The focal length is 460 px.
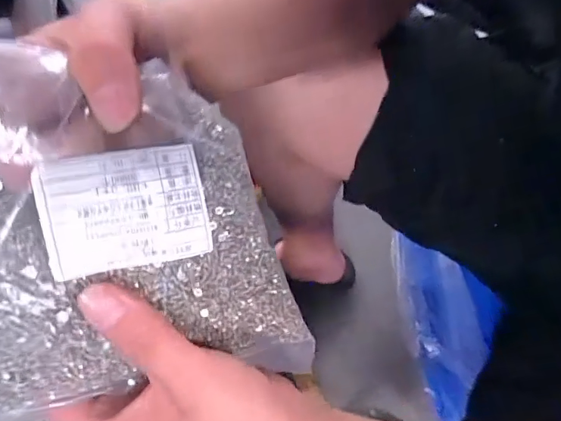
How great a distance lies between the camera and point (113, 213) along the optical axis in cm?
19.0

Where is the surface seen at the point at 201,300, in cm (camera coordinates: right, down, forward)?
(-3.8, 4.4, 21.6)

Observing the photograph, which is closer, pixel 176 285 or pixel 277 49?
pixel 176 285

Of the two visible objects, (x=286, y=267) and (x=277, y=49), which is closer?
(x=277, y=49)

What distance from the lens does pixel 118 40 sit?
0.609ft

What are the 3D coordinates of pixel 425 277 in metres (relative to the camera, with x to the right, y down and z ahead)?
(0.235, 0.112, 0.759)

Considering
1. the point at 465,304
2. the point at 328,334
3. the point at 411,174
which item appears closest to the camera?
the point at 411,174

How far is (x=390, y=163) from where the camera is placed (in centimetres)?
48.1

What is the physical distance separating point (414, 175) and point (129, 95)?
0.360 metres

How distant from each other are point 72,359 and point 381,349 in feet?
2.232

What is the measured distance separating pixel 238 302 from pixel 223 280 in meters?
0.016

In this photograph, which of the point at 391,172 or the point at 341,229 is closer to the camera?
the point at 391,172

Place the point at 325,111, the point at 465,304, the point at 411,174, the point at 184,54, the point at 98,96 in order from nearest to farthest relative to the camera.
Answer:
1. the point at 98,96
2. the point at 184,54
3. the point at 325,111
4. the point at 411,174
5. the point at 465,304

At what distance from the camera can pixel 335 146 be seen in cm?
42.9

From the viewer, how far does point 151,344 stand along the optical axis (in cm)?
19.4

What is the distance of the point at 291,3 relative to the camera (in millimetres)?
319

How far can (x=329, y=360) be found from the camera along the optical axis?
77.6 cm

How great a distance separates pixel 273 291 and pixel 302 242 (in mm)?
486

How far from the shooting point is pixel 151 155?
19.6cm

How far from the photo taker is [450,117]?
455 millimetres

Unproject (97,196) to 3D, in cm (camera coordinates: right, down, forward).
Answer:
(-7.4, -0.5, 18.4)

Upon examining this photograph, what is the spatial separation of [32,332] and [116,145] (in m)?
0.085

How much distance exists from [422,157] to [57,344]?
0.387m
